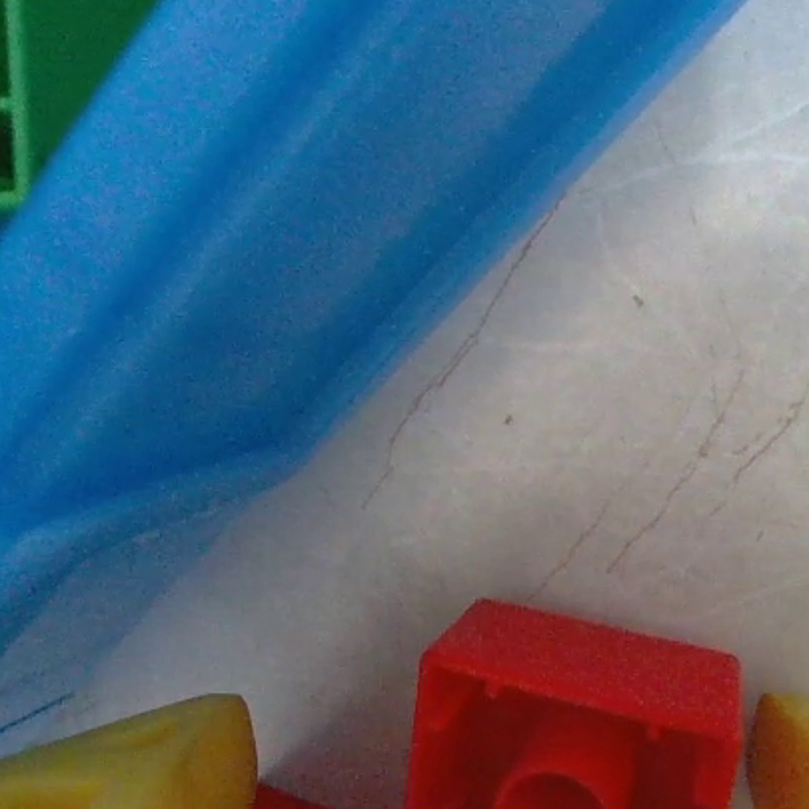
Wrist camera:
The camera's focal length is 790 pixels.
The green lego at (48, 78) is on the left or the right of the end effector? left
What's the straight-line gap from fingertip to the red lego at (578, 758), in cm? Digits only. 1.5
